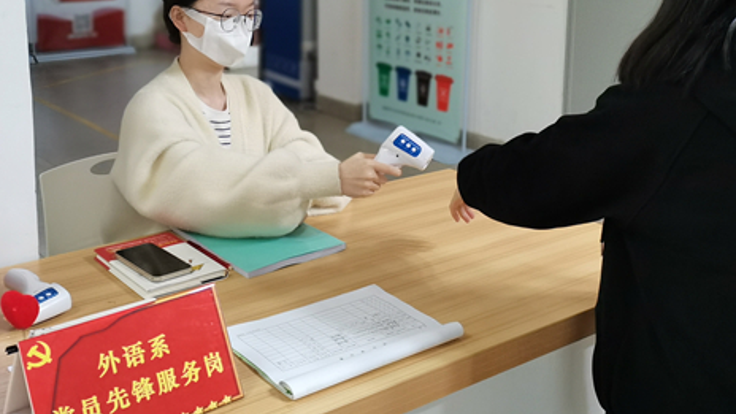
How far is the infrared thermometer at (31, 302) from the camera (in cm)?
144.3
